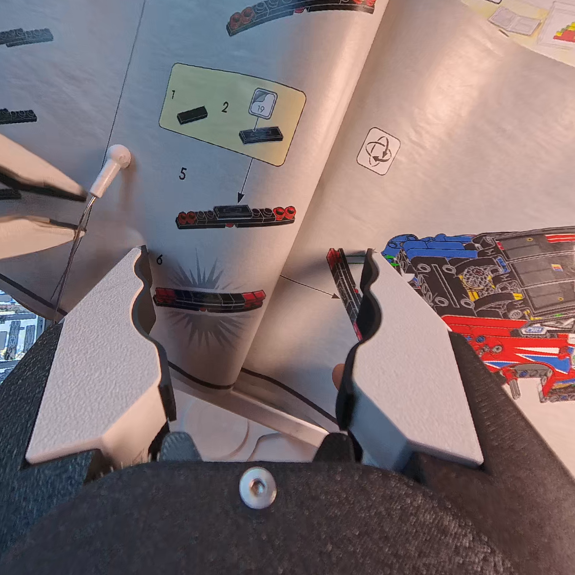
1. What's the distance from my viewpoint to the instruction booklet at (250,74) in cm?
11.5 centimetres.
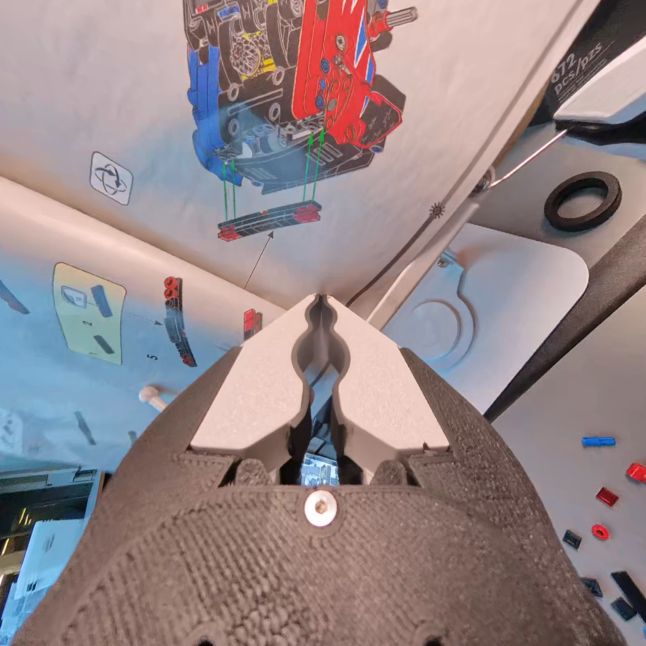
2. What's the distance from my viewpoint to the open manual at (314,244) in cm?
12.6 centimetres.
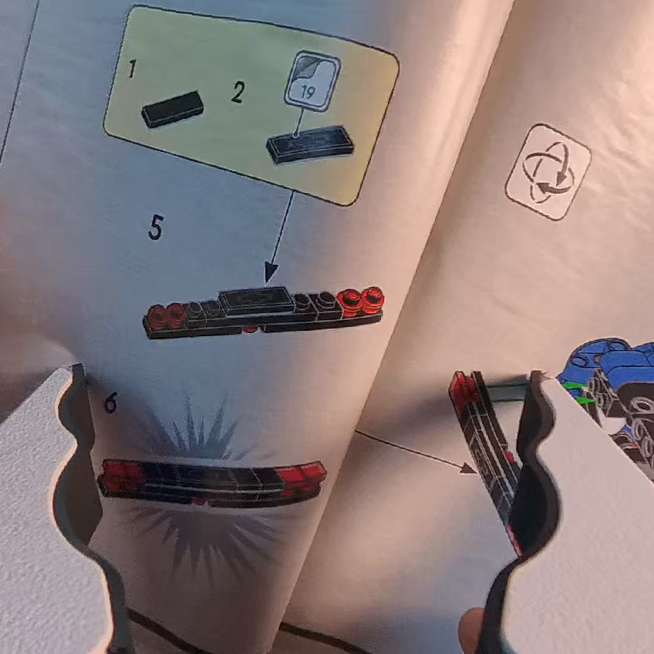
3. What's the distance from my viewpoint to pixel (176,377) in cm?
13.5 centimetres.
